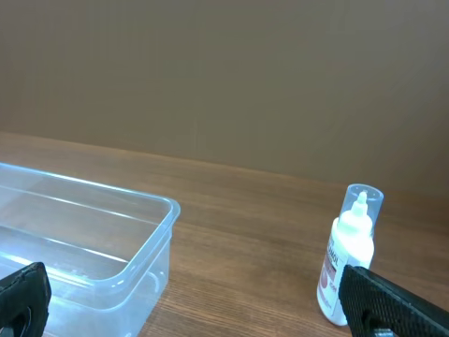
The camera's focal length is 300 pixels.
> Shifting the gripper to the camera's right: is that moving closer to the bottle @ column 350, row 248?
Yes.
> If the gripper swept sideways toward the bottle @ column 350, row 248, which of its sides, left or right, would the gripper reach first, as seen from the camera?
Left.
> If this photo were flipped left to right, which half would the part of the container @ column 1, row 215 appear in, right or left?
Right.
